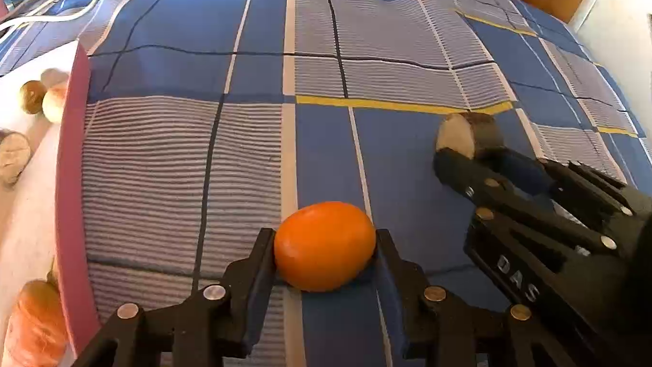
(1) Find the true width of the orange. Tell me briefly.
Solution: About 39 millimetres across.
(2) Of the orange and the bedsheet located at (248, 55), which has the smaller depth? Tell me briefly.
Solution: the orange
